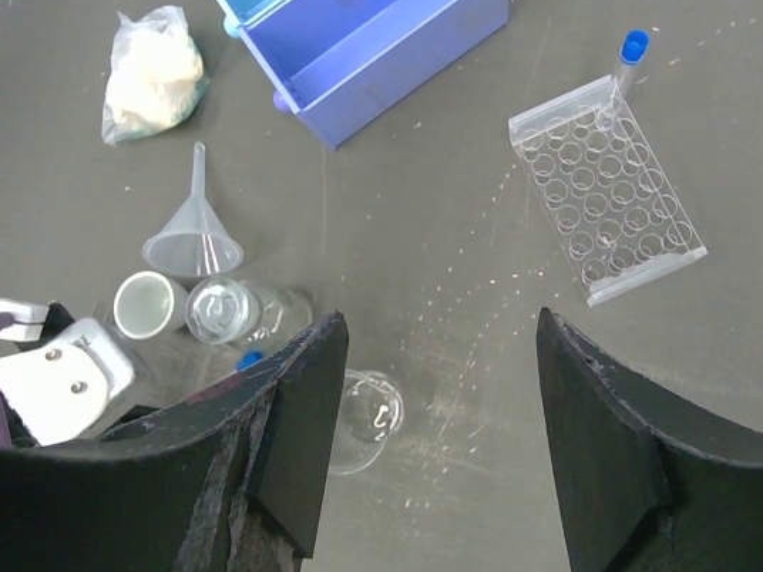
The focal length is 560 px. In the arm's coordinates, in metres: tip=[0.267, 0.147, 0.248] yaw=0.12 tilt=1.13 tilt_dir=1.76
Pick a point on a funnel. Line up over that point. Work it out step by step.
Funnel: at (194, 249)
Going straight down, the gripper lands at: (496, 363)
Error right in the picture ≈ -0.213 m
Error up in the picture ≈ 0.079 m
Picture right, in the arm's axes = (cos(yaw), sin(yaw)) = (cos(0.12), sin(0.12)) = (0.993, 0.120)
Picture up, in the arm's axes = (-sin(yaw), cos(yaw)) = (-0.120, 0.993)
Move = error right × picture right + error up × picture up = -0.213 × (0.993, 0.120) + 0.079 × (-0.120, 0.993) = (-0.221, 0.053) m
Target = tip + move = (0.267, 0.147) + (-0.221, 0.053) = (0.046, 0.200) m
Length of the move = √((-0.221)² + 0.053²) = 0.227 m
Lined up before moving (within 0.02 m)? 0.227 ≥ 0.02, so no
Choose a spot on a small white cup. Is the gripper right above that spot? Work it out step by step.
Small white cup: at (150, 303)
Going straight down, the gripper lands at: (496, 363)
Error right in the picture ≈ -0.237 m
Error up in the picture ≈ 0.039 m
Picture right, in the arm's axes = (cos(yaw), sin(yaw)) = (cos(0.12), sin(0.12)) = (0.993, 0.120)
Picture up, in the arm's axes = (-sin(yaw), cos(yaw)) = (-0.120, 0.993)
Move = error right × picture right + error up × picture up = -0.237 × (0.993, 0.120) + 0.039 × (-0.120, 0.993) = (-0.240, 0.010) m
Target = tip + move = (0.267, 0.147) + (-0.240, 0.010) = (0.027, 0.157) m
Length of the move = √((-0.240)² + 0.010²) = 0.240 m
Lined up (within 0.02 m)? 0.240 ≥ 0.02, so no
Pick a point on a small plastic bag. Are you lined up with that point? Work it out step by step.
Small plastic bag: at (157, 86)
Going straight down, the gripper lands at: (496, 363)
Error right in the picture ≈ -0.248 m
Error up in the picture ≈ 0.201 m
Picture right, in the arm's axes = (cos(yaw), sin(yaw)) = (cos(0.12), sin(0.12)) = (0.993, 0.120)
Picture up, in the arm's axes = (-sin(yaw), cos(yaw)) = (-0.120, 0.993)
Move = error right × picture right + error up × picture up = -0.248 × (0.993, 0.120) + 0.201 × (-0.120, 0.993) = (-0.270, 0.170) m
Target = tip + move = (0.267, 0.147) + (-0.270, 0.170) = (-0.003, 0.317) m
Length of the move = √((-0.270)² + 0.170²) = 0.319 m
Lined up (within 0.02 m)? 0.319 ≥ 0.02, so no
